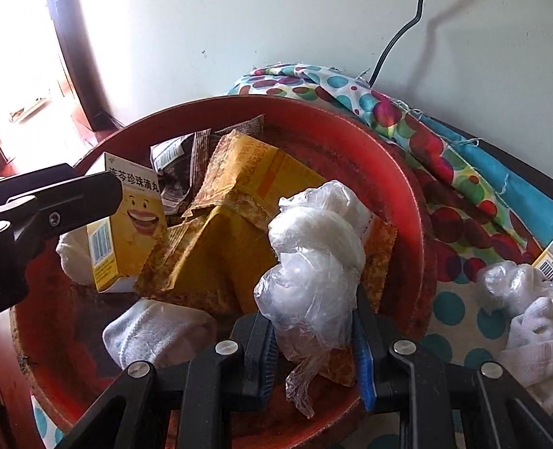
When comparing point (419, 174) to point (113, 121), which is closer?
point (419, 174)

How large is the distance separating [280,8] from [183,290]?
429 millimetres

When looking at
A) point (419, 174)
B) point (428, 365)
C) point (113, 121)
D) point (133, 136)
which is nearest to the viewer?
point (428, 365)

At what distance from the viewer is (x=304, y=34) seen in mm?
367

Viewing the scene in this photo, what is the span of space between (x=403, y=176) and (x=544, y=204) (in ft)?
0.53

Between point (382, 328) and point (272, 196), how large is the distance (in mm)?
88

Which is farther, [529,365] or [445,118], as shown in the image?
[445,118]

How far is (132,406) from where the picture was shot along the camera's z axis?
0.181 feet

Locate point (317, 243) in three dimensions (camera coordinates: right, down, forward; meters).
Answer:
(0.014, 0.007, 0.103)

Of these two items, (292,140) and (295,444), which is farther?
(292,140)

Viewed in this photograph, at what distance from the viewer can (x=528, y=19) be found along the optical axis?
15.3 centimetres

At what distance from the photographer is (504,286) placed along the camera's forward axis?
0.466ft

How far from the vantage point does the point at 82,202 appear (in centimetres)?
9.7

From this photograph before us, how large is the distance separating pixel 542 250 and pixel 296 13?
1.404 feet

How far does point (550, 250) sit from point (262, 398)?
205 millimetres

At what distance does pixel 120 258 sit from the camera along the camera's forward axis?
0.483 ft

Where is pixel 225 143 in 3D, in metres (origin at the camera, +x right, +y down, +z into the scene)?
(-0.034, -0.051, 0.182)

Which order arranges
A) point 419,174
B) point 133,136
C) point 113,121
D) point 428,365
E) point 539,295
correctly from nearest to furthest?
point 428,365
point 539,295
point 419,174
point 133,136
point 113,121

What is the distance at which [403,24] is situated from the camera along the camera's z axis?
0.26 metres

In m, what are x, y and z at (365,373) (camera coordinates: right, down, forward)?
(0.023, 0.042, 0.071)

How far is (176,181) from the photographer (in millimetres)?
219

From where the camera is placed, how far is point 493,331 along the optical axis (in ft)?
0.48

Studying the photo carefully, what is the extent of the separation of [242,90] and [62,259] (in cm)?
27.8
